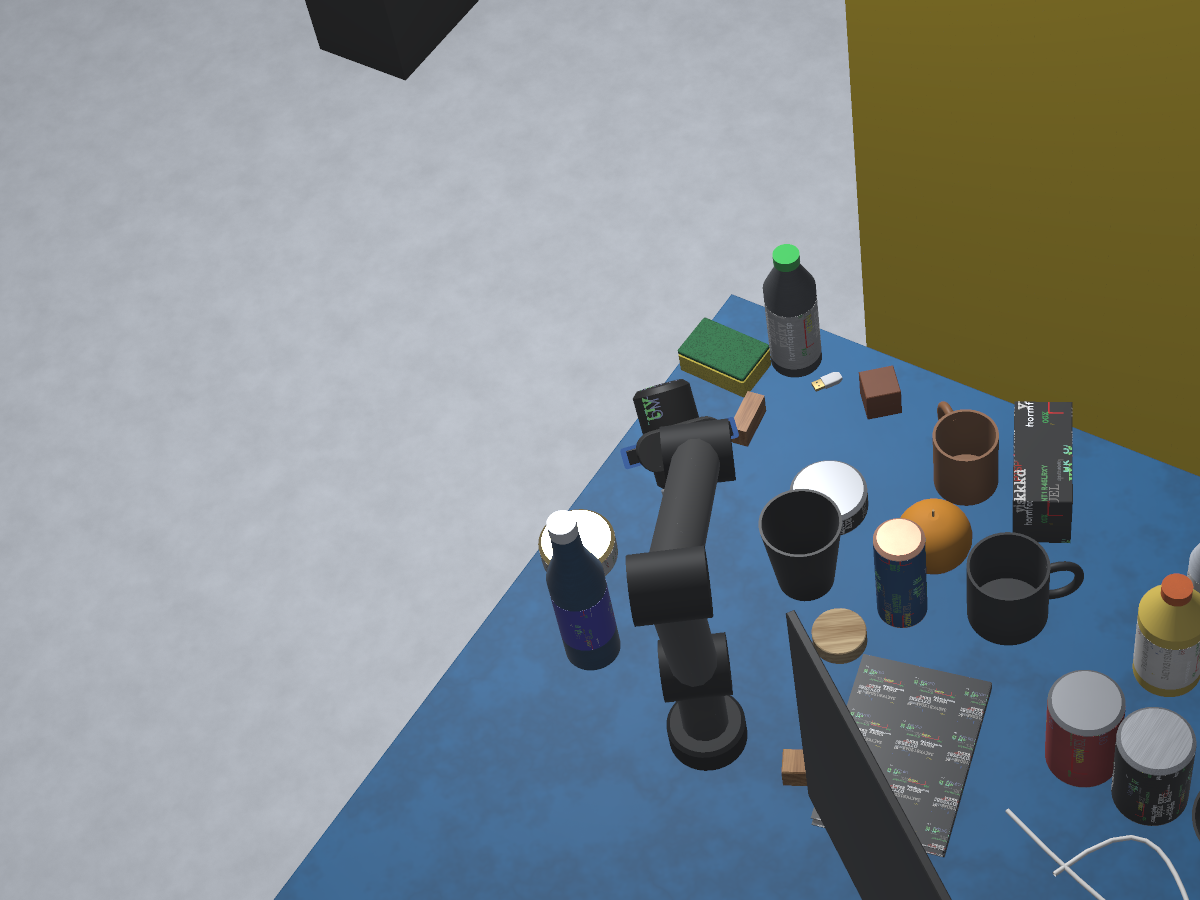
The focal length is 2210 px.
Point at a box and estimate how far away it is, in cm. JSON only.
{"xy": [1043, 471], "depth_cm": 234.4}
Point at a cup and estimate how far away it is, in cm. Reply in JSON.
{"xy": [799, 535], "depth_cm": 238.6}
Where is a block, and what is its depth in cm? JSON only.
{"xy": [749, 417], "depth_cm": 250.2}
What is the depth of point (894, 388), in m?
2.484
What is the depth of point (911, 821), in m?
2.185
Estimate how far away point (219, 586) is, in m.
3.326
